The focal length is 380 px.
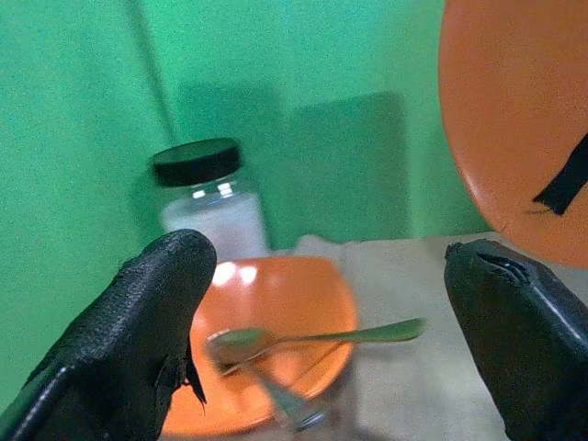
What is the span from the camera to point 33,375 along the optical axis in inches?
2.15

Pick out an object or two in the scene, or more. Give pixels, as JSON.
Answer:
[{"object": "metal spoon", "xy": [312, 337]}]

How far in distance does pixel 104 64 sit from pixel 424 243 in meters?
0.417

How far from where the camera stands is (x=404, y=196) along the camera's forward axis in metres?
0.451

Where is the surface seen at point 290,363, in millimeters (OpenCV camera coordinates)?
(-5, 110, 285)

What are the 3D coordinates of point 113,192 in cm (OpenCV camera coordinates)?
(-19.9, -2.9, 40.4)

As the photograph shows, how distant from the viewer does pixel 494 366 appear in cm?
7.9

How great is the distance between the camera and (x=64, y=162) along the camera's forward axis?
351mm

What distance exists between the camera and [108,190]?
397 millimetres

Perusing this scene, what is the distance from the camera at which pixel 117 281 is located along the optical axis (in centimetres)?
7.0

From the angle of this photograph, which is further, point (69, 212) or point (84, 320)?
point (69, 212)

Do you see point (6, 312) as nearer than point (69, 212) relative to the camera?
Yes

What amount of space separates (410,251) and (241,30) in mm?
319

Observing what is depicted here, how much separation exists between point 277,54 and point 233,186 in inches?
6.16

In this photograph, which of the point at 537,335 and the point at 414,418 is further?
the point at 414,418

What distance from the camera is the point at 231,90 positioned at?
0.444 m

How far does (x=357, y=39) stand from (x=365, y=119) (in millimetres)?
85

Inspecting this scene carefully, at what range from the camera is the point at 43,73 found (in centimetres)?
33.8
